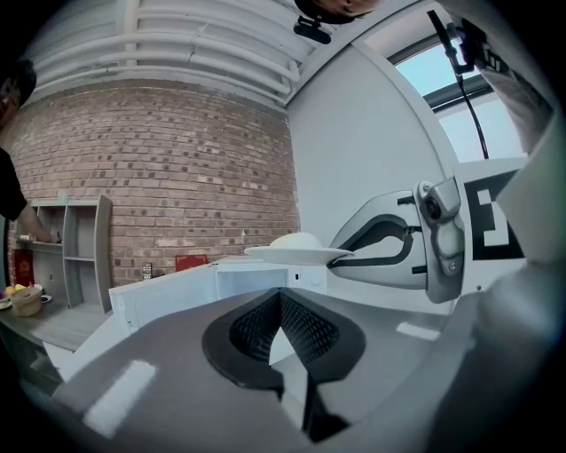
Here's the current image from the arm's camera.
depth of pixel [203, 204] 76.5 cm
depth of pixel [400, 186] 59.3 cm
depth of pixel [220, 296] 46.7 cm
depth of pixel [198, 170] 75.9 cm
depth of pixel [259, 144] 106.1 cm
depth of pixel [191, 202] 72.1 cm
